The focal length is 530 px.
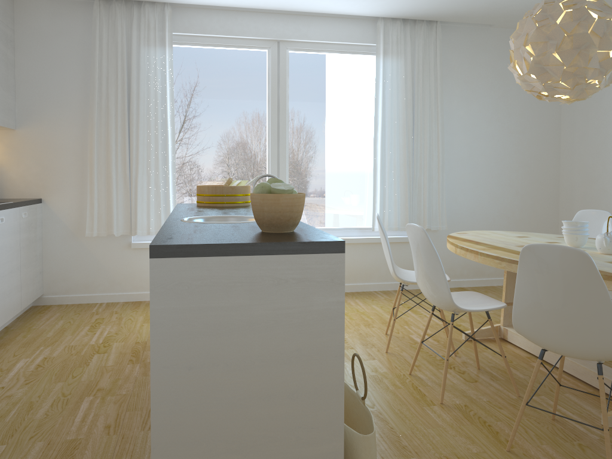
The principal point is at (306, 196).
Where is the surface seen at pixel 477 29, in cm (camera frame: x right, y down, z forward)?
(177, -172, 546)

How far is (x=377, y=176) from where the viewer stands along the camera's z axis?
5.25 m

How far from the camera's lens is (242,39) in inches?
198

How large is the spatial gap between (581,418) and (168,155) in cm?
371

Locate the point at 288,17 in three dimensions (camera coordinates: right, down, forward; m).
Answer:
(-0.16, -1.71, 5.06)

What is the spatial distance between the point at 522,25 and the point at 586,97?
0.55m

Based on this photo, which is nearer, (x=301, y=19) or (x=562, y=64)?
(x=562, y=64)

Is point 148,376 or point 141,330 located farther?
point 141,330

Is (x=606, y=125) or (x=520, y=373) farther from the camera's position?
(x=606, y=125)

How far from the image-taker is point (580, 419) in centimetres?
252

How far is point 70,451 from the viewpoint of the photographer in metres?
2.21

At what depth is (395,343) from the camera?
12.0 ft

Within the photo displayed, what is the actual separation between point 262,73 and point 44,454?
3.76m

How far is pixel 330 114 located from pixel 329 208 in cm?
94

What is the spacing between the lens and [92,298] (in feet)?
15.7

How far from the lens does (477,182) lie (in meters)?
5.52

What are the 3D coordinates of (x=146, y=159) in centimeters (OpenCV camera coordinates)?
(-143, -33, 476)

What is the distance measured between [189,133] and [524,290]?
142 inches

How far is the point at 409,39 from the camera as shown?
5.24 m

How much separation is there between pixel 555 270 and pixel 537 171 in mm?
4005

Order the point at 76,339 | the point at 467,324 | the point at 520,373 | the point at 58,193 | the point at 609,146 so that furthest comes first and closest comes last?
the point at 609,146
the point at 58,193
the point at 467,324
the point at 76,339
the point at 520,373

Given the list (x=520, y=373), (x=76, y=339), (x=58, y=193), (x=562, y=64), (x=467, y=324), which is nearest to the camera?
(x=562, y=64)

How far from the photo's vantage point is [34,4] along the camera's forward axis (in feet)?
15.1
